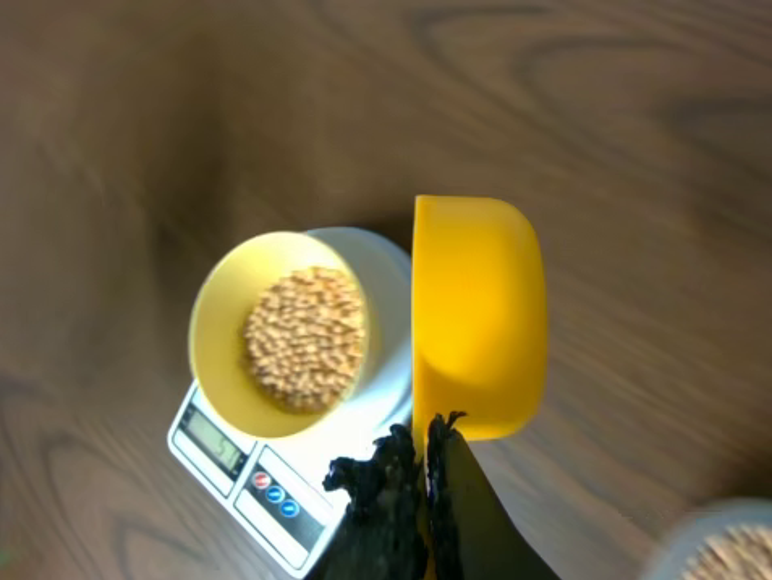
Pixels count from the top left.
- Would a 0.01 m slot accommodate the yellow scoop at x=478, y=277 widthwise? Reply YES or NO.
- NO
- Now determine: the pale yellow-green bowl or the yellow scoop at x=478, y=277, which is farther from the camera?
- the pale yellow-green bowl
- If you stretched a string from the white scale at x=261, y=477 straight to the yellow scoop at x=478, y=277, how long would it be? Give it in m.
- 0.30 m
